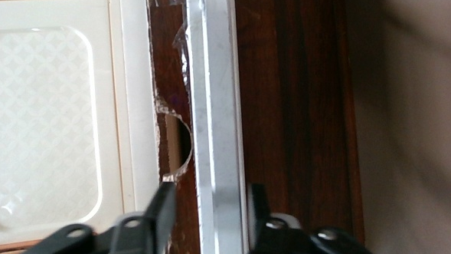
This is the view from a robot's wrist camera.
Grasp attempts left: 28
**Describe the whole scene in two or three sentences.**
A pale, shallow tray-like panel with a faint pattern lies on the left, beside a long silvery metal strip running from top to bottom. Dark reddish-brown wood lies around the strip, with a rough-edged hole just to its left and a plain, blurry surface on the far right. Two black gripper fingers reach in from the bottom edge, one on each side of the strip.

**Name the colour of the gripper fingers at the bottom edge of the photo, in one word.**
Black

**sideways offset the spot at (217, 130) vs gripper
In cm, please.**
Right by 0.6cm

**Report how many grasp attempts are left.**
28 grasp attempts

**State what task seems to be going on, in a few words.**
Possibly gripping the metal strip

